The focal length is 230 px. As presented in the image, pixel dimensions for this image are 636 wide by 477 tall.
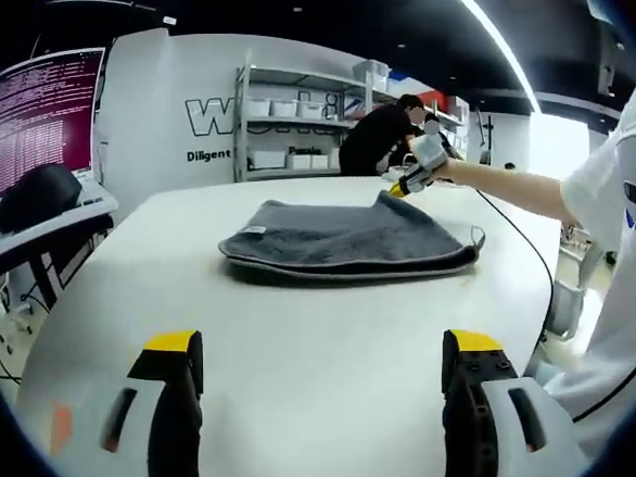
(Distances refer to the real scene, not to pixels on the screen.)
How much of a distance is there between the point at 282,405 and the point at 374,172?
6.418 ft

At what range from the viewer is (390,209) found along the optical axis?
511 mm

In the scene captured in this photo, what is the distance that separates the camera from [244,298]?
23.0 centimetres

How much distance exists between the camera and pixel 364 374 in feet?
0.472

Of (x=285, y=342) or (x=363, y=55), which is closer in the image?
(x=285, y=342)

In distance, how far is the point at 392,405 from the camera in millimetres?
116

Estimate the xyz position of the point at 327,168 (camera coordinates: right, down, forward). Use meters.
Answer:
(0.112, -0.854, 2.742)

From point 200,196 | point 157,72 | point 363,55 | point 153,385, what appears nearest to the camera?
point 153,385

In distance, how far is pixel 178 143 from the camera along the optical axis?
6.907 ft

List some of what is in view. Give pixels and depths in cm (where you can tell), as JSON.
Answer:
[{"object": "dark-clothed person", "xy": [376, 135], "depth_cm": 173.7}, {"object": "white table", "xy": [295, 343], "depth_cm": 17.3}, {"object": "monitor", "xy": [28, 135]}, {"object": "folded grey towel", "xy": [344, 240], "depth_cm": 33.4}]

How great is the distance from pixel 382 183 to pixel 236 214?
854 millimetres

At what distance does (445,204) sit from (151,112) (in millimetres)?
2812

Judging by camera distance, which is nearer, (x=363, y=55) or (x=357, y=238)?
(x=357, y=238)

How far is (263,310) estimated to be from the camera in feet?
0.698

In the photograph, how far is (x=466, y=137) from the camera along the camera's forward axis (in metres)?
4.181

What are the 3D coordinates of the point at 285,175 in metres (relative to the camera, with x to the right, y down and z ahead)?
(-0.390, -0.762, 2.702)

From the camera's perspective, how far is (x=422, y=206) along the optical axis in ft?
2.123

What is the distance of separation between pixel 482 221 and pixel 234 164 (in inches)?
104.22
